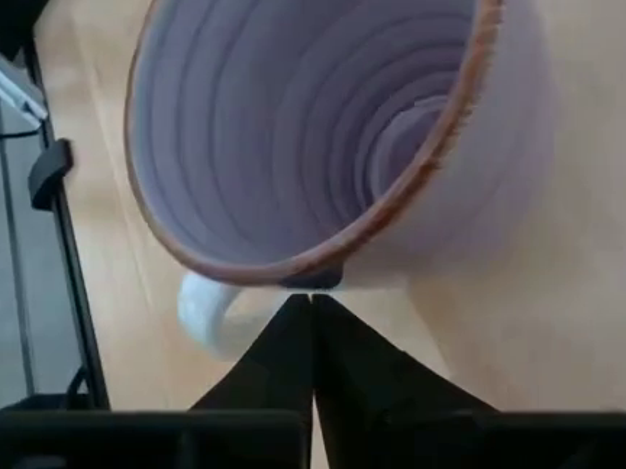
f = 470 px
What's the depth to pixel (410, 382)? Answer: 0.068m
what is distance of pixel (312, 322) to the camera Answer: 0.090m
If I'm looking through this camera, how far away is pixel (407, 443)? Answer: 0.054m
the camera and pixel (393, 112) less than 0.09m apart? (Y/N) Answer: N
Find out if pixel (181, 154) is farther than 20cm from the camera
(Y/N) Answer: N
